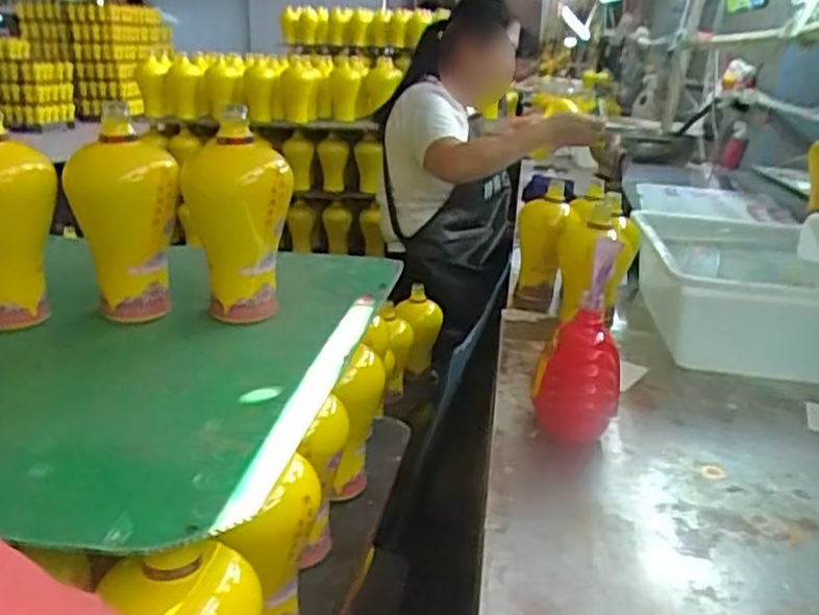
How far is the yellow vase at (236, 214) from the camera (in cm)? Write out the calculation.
Edge pixels: (236, 105), (236, 324)
Real span ≈ 20.6 cm
Span in pixels = 324 − 105 = 219 px
Focal length ≈ 770 px
Distance = focal length × real span ÷ span in pixels = 770 × 20.6 ÷ 219 = 72.4 cm
